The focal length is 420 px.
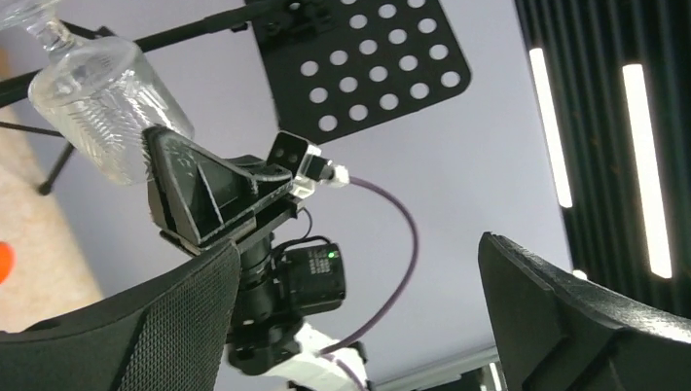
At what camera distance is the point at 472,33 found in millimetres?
805

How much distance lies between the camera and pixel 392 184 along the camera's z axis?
2.827 ft

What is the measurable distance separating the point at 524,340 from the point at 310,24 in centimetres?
57.5

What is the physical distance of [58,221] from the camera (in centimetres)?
76.6

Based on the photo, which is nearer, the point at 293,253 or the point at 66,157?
the point at 293,253

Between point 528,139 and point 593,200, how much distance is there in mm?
2264

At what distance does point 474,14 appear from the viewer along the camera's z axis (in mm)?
797

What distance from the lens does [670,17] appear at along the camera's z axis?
5.657ft

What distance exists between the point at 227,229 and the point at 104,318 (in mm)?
239

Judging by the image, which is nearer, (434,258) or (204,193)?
(204,193)

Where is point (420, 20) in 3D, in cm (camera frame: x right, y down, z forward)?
(10.5, -24.2, 57.2)

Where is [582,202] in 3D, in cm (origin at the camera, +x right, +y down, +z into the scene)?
(165.2, 5.1, 284.0)

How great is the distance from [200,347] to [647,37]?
7.968 ft

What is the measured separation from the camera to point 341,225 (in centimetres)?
87.4

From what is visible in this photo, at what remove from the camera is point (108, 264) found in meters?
0.858

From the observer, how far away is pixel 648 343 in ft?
0.199

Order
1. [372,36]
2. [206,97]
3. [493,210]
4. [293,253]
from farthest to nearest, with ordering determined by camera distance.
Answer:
[493,210] → [206,97] → [372,36] → [293,253]

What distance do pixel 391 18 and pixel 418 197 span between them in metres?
0.394

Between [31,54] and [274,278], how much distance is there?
72.3 cm

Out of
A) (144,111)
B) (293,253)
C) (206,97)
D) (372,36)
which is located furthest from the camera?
(206,97)

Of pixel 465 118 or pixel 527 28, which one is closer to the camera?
pixel 465 118

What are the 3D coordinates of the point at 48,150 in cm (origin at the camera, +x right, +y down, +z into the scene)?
(-55.1, -8.4, 79.8)

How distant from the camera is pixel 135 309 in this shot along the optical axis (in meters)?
0.085
